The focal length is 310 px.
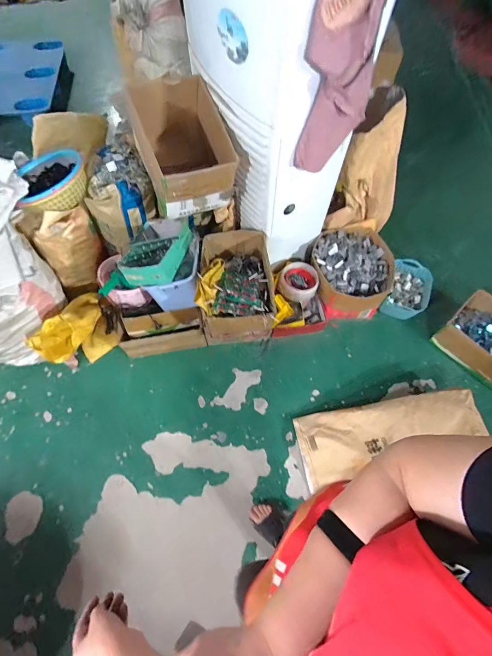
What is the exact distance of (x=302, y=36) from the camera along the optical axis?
701 mm

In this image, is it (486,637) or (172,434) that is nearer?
(486,637)

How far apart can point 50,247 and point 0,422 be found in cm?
78.0

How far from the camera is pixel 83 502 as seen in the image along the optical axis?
3.956 ft

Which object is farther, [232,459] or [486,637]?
[232,459]

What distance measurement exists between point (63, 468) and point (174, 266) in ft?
3.058

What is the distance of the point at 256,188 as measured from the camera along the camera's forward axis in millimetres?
1131

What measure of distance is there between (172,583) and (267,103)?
152.8cm

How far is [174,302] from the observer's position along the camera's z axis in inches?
49.85

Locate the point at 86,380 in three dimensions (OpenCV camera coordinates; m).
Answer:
(-0.716, 0.237, 1.404)

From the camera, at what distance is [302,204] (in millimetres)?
1287

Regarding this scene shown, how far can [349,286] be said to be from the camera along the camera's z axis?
4.492 feet

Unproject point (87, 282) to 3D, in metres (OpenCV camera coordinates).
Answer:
(-0.753, -0.217, 1.487)

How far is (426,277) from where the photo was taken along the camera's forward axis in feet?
4.841

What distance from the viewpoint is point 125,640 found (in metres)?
0.393

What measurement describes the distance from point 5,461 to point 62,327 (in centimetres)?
60.9

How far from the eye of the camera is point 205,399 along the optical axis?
4.531 ft

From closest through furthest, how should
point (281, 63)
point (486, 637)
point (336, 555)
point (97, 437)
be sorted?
point (486, 637) → point (336, 555) → point (281, 63) → point (97, 437)

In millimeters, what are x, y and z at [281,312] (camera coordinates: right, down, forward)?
(164, -69, 1427)

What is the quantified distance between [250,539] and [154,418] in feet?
1.975

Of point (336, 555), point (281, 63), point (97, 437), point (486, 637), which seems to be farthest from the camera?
point (97, 437)

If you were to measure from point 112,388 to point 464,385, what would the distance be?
1579 millimetres

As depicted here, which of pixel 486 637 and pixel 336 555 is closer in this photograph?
pixel 486 637
